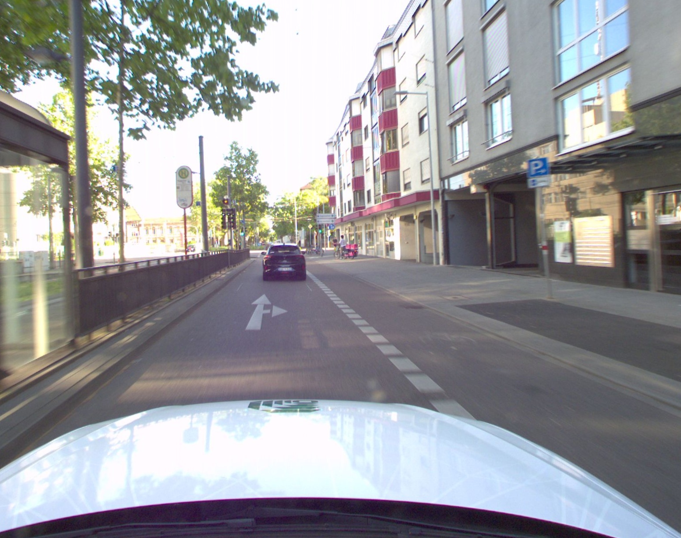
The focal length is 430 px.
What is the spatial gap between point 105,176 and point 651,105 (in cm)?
3421

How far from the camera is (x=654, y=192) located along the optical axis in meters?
10.6

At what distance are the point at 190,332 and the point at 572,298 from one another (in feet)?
27.2

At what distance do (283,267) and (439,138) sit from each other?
37.1 feet

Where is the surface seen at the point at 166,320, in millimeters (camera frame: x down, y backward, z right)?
(881, -7105, -3028)

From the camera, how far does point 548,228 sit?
1433cm

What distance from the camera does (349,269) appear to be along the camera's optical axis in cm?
2229

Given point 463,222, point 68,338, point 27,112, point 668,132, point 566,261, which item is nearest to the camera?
point 27,112

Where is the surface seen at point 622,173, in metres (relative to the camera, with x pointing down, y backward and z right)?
(-2.35, -11.44, 6.72)

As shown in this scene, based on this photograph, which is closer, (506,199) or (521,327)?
(521,327)

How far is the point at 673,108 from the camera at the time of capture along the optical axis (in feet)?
32.8

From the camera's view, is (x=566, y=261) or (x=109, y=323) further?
(x=566, y=261)

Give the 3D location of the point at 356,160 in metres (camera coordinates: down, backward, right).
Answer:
(-9.88, -39.42, 1.23)

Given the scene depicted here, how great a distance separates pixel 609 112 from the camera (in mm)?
11805

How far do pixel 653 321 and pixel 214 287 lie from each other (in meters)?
9.90

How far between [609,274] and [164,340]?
1109cm

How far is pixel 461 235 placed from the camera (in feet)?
71.4

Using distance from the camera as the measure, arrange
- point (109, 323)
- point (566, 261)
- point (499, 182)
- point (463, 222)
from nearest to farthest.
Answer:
point (109, 323) → point (566, 261) → point (499, 182) → point (463, 222)

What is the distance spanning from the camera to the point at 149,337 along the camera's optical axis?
5993mm

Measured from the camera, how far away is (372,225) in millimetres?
37707

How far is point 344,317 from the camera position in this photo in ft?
28.1

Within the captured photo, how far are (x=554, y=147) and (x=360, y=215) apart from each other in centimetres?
2292

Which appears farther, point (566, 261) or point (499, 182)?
point (499, 182)
